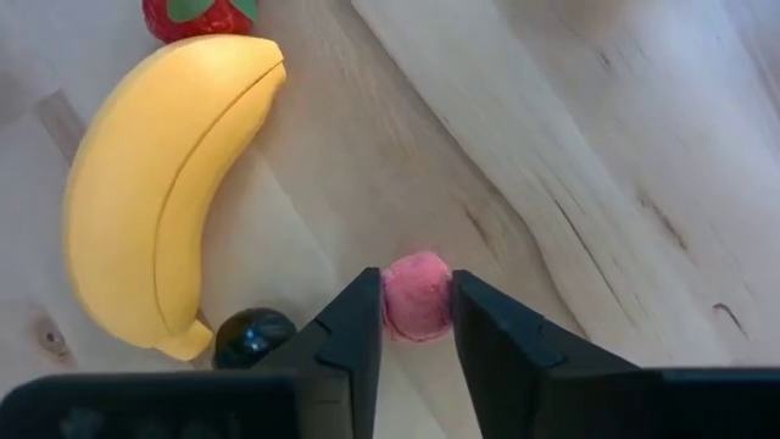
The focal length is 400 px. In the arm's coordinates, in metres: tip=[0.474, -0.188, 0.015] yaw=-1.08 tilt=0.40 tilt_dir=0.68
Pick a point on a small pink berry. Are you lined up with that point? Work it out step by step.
Small pink berry: at (416, 296)
Spot straight below the gripper: (426, 284)
Gap right in the picture ~ -0.003 m
Gap up in the picture ~ -0.004 m
Picture right, in the arm's axes = (cos(yaw), sin(yaw)) = (cos(-1.08), sin(-1.08)) = (0.471, -0.882)
Picture up, in the arm's axes = (-sin(yaw), cos(yaw)) = (0.882, 0.471)
Move = gap right * picture right + gap up * picture up = -0.003 * (0.471, -0.882) + (-0.004) * (0.882, 0.471) = (-0.005, 0.001) m
New position = tip + move = (0.474, -0.188) + (-0.005, 0.001) = (0.469, -0.187) m
Length of the move = sqrt((-0.005)**2 + 0.001**2) = 0.005 m
Lined up (within 0.02 m)? 0.005 < 0.02, so yes
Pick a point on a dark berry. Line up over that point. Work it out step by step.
Dark berry: at (250, 338)
Spot straight below the gripper: (426, 284)
Gap right in the picture ~ -0.048 m
Gap up in the picture ~ -0.015 m
Picture right, in the arm's axes = (cos(yaw), sin(yaw)) = (cos(-1.08), sin(-1.08)) = (0.471, -0.882)
Picture up, in the arm's axes = (-sin(yaw), cos(yaw)) = (0.882, 0.471)
Move = gap right * picture right + gap up * picture up = -0.048 * (0.471, -0.882) + (-0.015) * (0.882, 0.471) = (-0.036, 0.035) m
New position = tip + move = (0.474, -0.188) + (-0.036, 0.035) = (0.438, -0.153) m
Length of the move = sqrt((-0.036)**2 + 0.035**2) = 0.050 m
Lined up before the move (within 0.02 m)? 0.050 >= 0.02, so no
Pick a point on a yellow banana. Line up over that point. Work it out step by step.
Yellow banana: at (160, 194)
Spot straight below the gripper: (426, 284)
Gap right in the picture ~ -0.068 m
Gap up in the picture ~ 0.023 m
Picture right, in the arm's axes = (cos(yaw), sin(yaw)) = (cos(-1.08), sin(-1.08)) = (0.471, -0.882)
Picture up, in the arm's axes = (-sin(yaw), cos(yaw)) = (0.882, 0.471)
Move = gap right * picture right + gap up * picture up = -0.068 * (0.471, -0.882) + 0.023 * (0.882, 0.471) = (-0.012, 0.071) m
New position = tip + move = (0.474, -0.188) + (-0.012, 0.071) = (0.462, -0.117) m
Length of the move = sqrt((-0.012)**2 + 0.071**2) = 0.072 m
Lined up before the move (within 0.02 m)? 0.072 >= 0.02, so no
